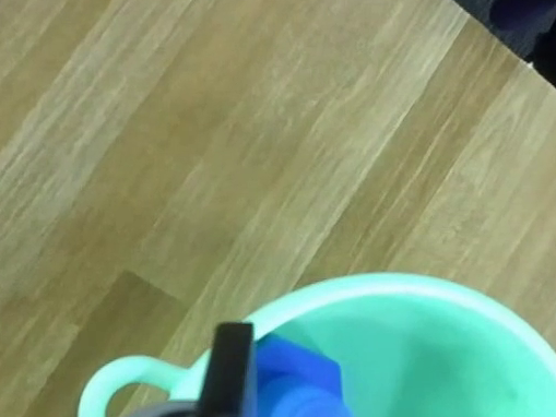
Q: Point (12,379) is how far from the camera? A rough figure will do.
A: The camera is 28 cm from point (12,379).
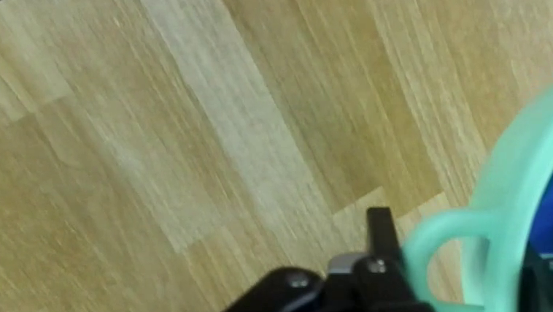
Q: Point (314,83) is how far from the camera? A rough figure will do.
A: The camera is 24 cm from point (314,83).
